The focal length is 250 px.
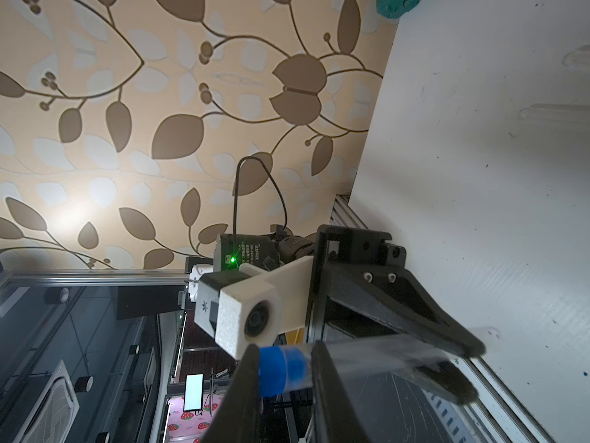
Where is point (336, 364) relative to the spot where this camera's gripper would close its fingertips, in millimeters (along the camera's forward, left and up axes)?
(9, -22, -6)

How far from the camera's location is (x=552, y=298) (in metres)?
0.278

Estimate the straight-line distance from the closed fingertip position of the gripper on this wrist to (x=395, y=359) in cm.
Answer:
5.8

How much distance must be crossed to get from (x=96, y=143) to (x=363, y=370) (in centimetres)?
72.4

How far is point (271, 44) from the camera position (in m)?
0.555

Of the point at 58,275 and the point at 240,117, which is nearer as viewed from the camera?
the point at 240,117

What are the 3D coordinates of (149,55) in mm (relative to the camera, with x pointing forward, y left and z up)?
(513, 316, 335)

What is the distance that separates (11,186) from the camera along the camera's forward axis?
0.573 metres

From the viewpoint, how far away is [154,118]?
1.870 feet

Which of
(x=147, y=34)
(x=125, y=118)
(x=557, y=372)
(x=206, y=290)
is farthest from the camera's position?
(x=125, y=118)

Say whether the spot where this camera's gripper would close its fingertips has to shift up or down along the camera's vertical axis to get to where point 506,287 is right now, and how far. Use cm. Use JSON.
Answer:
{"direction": "down", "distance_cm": 2.5}

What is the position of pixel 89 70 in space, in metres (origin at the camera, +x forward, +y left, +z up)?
(0.502, 0.443, 0.302)

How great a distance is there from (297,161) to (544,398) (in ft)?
1.942

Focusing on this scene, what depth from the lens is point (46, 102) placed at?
1.675 ft

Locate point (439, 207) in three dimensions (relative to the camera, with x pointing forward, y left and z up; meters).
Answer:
(0.410, -0.229, 0.021)

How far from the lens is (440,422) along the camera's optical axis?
0.405m

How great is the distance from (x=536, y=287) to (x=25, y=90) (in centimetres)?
92.9

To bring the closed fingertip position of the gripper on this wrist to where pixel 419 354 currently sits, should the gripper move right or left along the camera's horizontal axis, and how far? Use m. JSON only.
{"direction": "right", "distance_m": 0.065}

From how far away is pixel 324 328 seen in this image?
177 millimetres

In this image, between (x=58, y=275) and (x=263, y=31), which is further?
(x=58, y=275)

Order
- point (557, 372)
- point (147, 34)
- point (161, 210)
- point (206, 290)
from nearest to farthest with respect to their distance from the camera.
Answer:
point (206, 290)
point (557, 372)
point (147, 34)
point (161, 210)

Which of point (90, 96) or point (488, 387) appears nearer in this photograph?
point (488, 387)

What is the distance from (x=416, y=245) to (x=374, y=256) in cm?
29.0

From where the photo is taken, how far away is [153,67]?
0.524m

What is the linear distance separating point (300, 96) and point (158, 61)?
330 millimetres

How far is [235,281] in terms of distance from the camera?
14.8cm

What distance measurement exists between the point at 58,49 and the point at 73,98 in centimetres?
8.6
